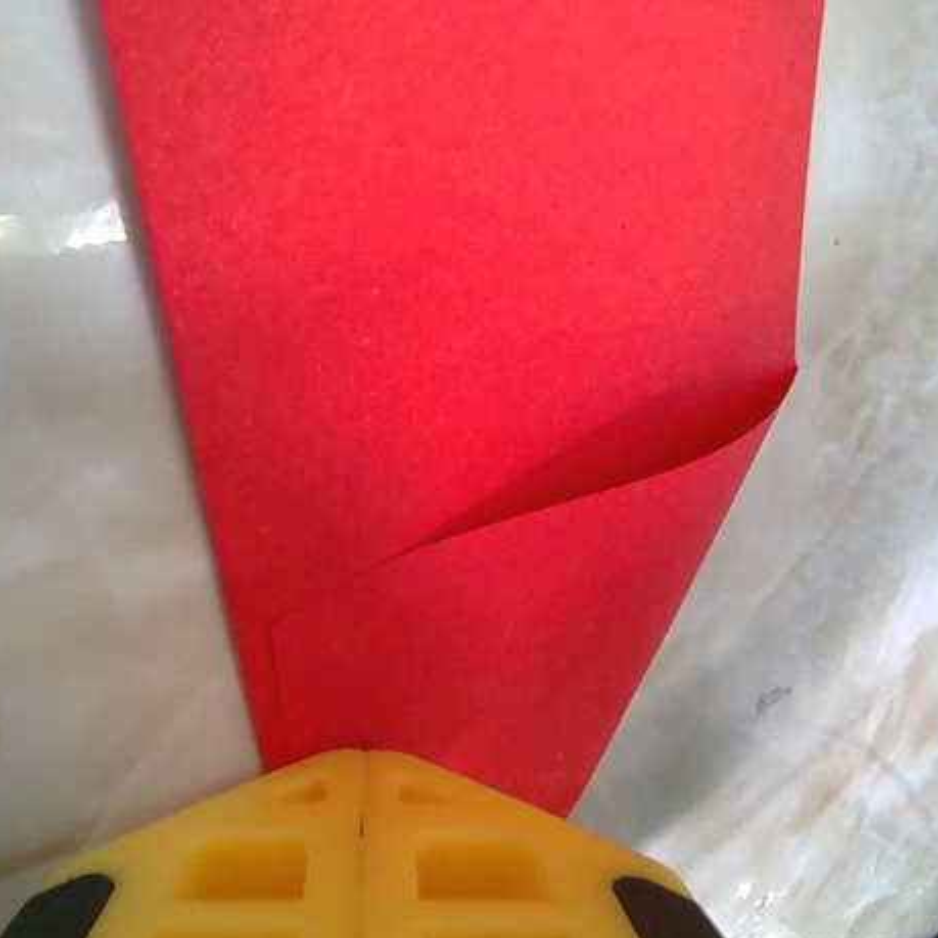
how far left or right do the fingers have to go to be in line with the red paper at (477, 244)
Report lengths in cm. 1.1 to the right
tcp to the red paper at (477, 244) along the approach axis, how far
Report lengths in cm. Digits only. 1.4
